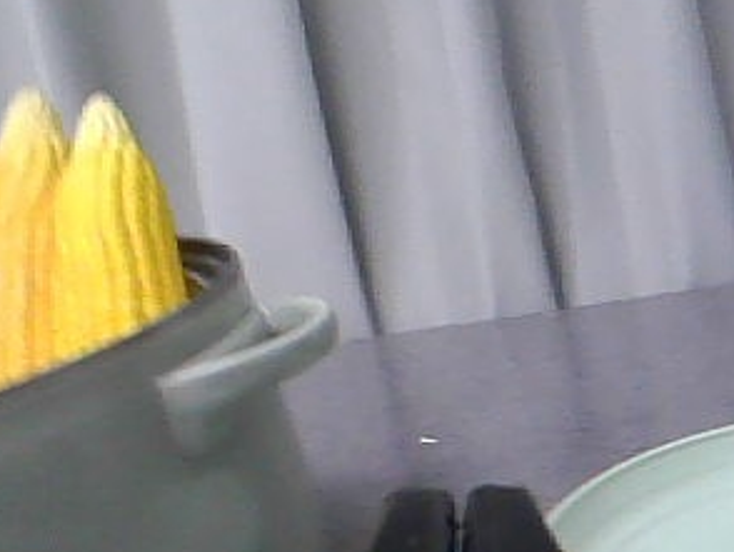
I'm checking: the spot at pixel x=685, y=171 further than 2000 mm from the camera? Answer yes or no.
No
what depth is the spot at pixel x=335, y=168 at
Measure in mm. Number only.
808
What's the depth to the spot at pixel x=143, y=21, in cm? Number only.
80.9
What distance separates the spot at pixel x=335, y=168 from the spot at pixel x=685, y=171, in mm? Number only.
222
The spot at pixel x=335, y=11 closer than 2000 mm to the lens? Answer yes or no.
Yes
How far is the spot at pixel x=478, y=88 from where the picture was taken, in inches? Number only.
30.0
